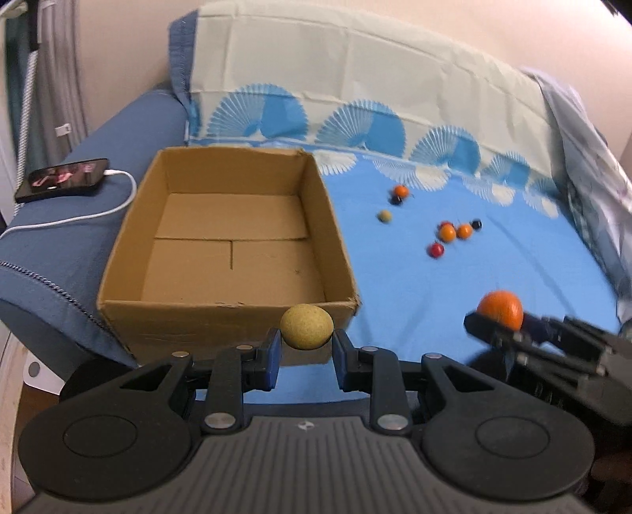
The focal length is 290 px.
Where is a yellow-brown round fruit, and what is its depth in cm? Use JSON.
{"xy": [306, 326], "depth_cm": 14.2}
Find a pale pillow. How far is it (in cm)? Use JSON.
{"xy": [356, 79], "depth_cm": 67.6}
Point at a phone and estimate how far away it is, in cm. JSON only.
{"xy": [63, 180], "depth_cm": 29.7}
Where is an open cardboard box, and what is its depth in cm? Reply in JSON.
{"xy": [221, 320], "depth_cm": 28.7}
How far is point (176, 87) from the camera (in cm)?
61.7
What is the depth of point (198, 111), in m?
0.67
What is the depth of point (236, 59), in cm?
60.5
